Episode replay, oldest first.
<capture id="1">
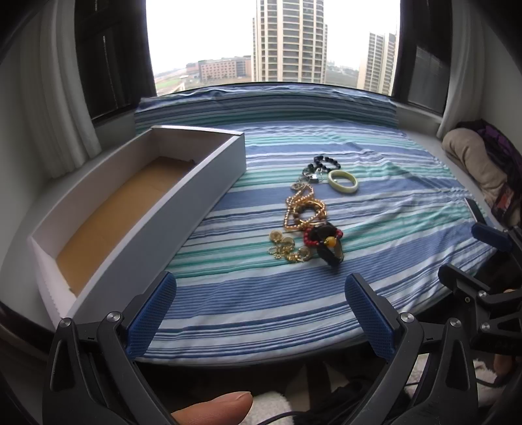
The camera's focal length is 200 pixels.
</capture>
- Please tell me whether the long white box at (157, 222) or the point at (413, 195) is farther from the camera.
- The point at (413, 195) sits farther back.
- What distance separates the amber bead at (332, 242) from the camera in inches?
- I'd estimate 11.6 in.
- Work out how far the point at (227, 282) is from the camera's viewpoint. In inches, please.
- Roughly 11.3 in.
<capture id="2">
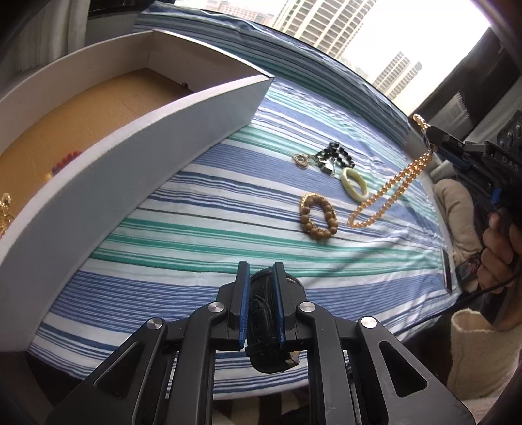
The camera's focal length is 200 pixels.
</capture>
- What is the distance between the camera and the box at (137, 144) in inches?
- The box at (137, 144) sits about 5.1 in away.
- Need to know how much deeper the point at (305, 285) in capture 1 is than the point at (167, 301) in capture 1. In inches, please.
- The point at (305, 285) in capture 1 sits 7.4 in further back.
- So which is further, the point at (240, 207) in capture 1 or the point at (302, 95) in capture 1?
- The point at (302, 95) in capture 1 is deeper.
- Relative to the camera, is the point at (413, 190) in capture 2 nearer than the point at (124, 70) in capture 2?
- no
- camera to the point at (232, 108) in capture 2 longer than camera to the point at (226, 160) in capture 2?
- no
